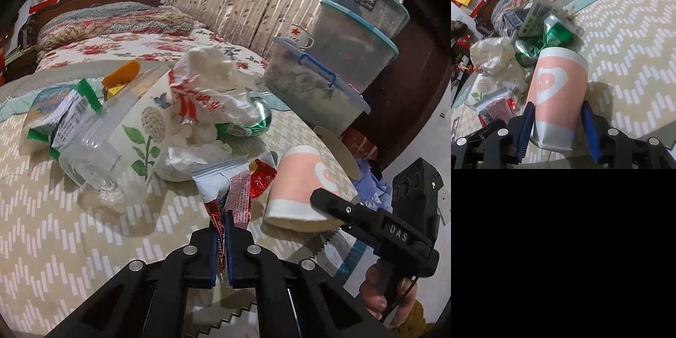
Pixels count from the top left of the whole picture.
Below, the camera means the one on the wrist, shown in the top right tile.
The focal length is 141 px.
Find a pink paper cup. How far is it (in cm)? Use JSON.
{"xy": [557, 81], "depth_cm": 10.8}
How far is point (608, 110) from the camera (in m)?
0.13
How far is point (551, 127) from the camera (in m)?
0.10
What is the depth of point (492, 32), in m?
2.04
